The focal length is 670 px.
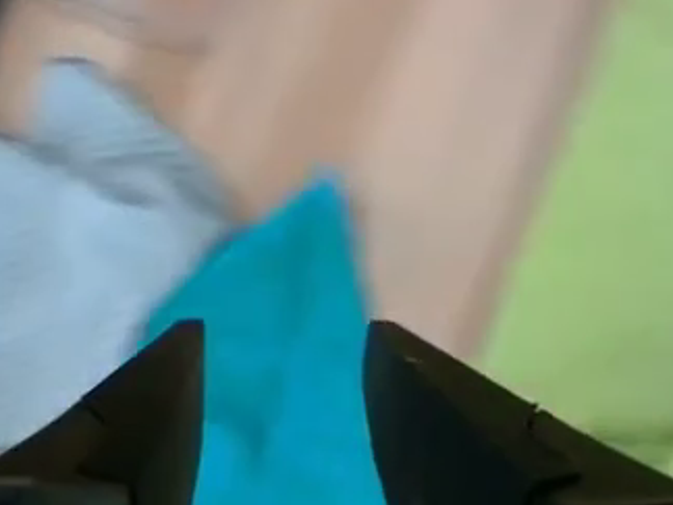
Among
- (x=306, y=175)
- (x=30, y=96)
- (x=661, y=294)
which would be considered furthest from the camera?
(x=30, y=96)

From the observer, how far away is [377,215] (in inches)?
12.57

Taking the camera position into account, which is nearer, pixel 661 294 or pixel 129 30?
pixel 661 294

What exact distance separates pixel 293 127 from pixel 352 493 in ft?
0.563

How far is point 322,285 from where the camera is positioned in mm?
315

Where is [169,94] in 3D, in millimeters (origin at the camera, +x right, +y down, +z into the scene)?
(-89, -84, 347)

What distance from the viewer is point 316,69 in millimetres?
330

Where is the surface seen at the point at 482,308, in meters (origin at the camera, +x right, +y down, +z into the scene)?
(0.062, 0.024, 0.307)

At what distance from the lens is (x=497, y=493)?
69 mm

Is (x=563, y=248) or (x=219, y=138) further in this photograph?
(x=219, y=138)

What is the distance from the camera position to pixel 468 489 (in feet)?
0.244

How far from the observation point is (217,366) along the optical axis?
32.5cm

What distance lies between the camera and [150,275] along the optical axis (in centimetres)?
30.2

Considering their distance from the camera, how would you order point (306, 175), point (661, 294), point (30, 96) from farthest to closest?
point (30, 96)
point (306, 175)
point (661, 294)

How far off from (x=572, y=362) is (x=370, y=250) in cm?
9.6

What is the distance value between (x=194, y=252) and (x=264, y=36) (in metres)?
0.117

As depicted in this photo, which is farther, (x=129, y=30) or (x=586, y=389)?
(x=129, y=30)

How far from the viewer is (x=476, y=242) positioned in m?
0.309

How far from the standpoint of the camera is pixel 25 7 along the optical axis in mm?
370

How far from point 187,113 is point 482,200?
0.153 m

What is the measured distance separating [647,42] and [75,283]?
272mm

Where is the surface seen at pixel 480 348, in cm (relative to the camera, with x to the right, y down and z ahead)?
(6.1, 4.1, 30.6)

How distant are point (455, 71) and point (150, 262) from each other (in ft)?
0.538
